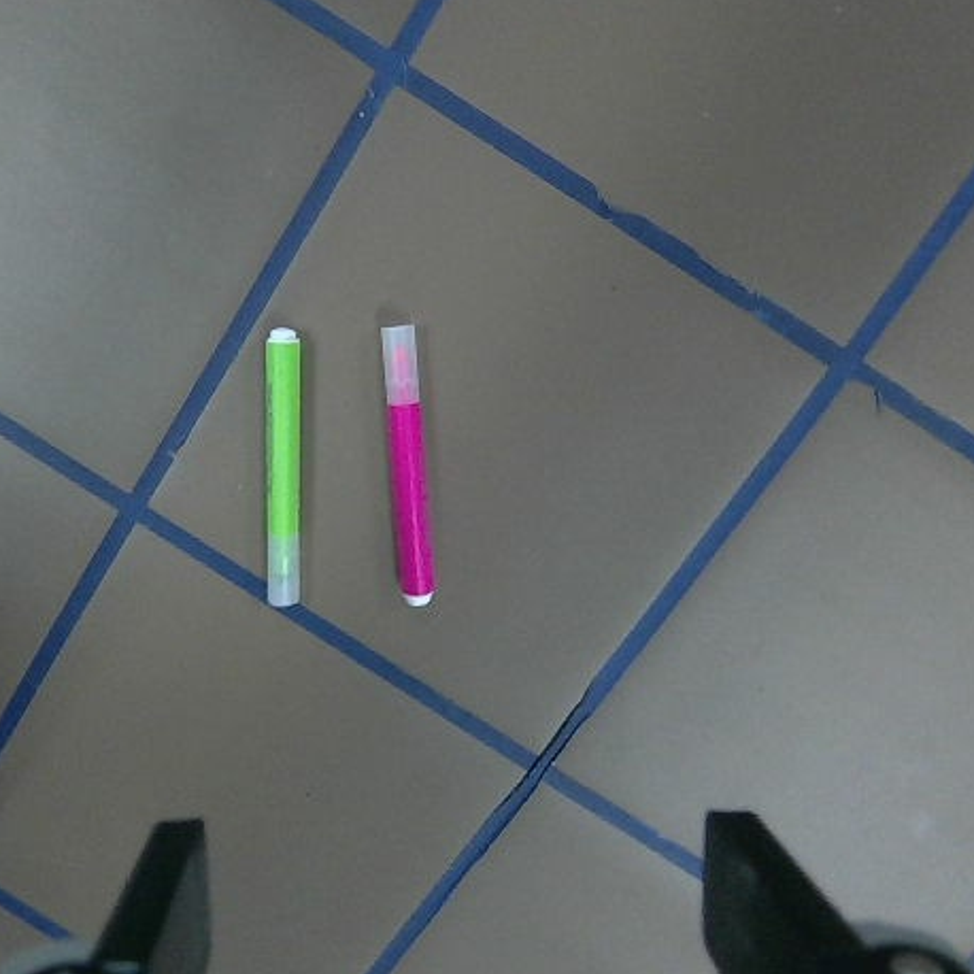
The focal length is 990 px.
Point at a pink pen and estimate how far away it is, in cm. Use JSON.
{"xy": [400, 339], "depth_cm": 44.9}
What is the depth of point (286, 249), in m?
0.46
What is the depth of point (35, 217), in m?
0.47
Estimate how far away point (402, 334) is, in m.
0.45
